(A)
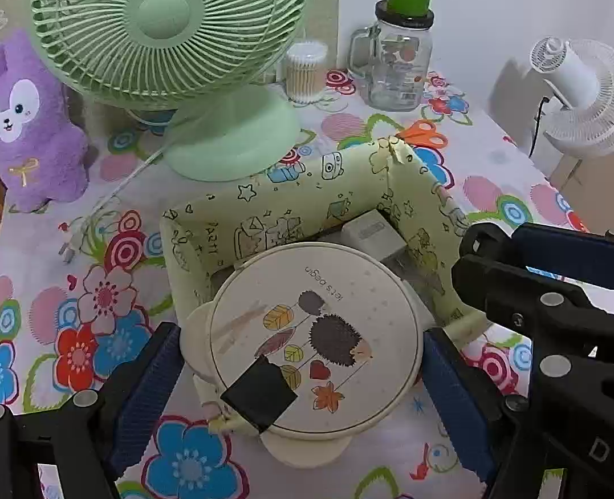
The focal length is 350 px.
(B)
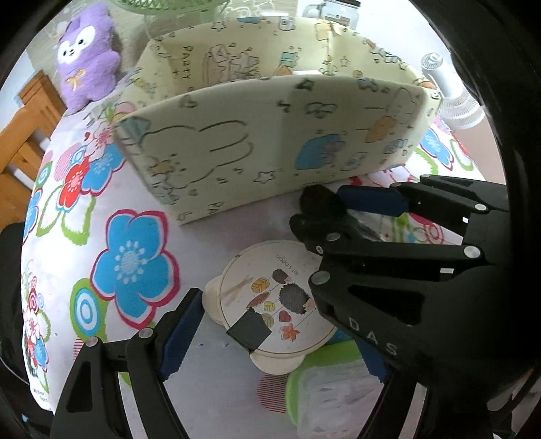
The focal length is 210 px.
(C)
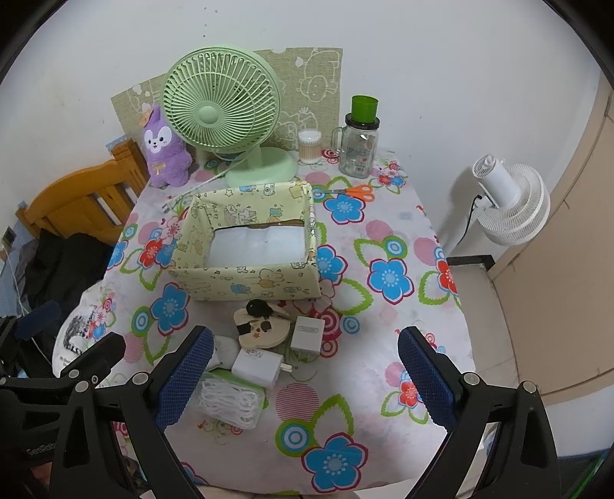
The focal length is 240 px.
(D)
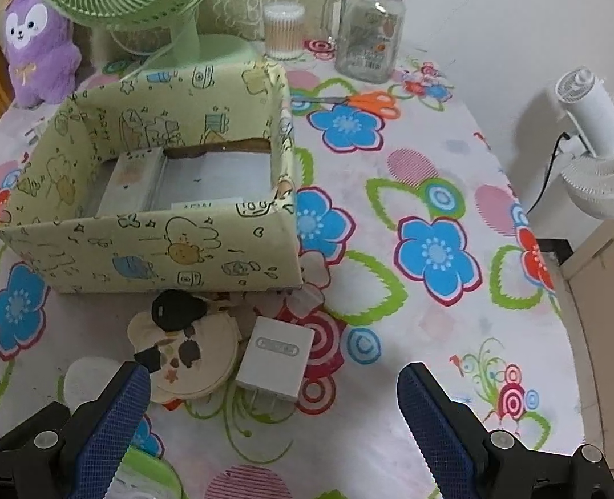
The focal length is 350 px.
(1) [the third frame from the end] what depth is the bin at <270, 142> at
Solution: The bin at <270, 142> lies at roughly 0.091 m from the camera.
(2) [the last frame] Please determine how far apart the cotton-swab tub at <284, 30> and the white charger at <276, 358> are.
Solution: The segment joining the cotton-swab tub at <284, 30> and the white charger at <276, 358> has a length of 0.412 m.
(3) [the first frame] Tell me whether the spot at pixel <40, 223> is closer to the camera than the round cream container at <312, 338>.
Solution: no
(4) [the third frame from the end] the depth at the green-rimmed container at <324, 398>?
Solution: From the look of it, the green-rimmed container at <324, 398> is 0.088 m from the camera.
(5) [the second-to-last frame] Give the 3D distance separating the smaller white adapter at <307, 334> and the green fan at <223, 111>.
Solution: The smaller white adapter at <307, 334> and the green fan at <223, 111> are 0.350 m apart.
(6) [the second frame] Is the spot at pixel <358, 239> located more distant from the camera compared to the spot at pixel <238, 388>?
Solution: no
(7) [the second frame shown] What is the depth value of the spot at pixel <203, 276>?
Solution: The distance between the lens and the spot at pixel <203, 276> is 0.131 m.
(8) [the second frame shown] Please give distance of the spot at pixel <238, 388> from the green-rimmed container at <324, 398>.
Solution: The direct distance between the spot at pixel <238, 388> and the green-rimmed container at <324, 398> works out to 0.056 m.
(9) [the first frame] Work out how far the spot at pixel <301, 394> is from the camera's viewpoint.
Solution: Measured from the camera, the spot at pixel <301, 394> is 0.099 m away.
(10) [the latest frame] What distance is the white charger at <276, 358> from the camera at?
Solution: The z-distance from the camera to the white charger at <276, 358> is 0.207 m.
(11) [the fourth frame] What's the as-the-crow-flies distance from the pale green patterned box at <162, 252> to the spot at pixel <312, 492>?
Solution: A straight line from the pale green patterned box at <162, 252> to the spot at pixel <312, 492> would be 0.177 m long.
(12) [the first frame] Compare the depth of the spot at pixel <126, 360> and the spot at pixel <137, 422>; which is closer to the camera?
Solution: Between the spot at pixel <126, 360> and the spot at pixel <137, 422>, the one that comes first in depth is the spot at pixel <137, 422>.
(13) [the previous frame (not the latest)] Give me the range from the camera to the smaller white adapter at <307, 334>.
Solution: From the lens, the smaller white adapter at <307, 334> is about 0.304 m away.
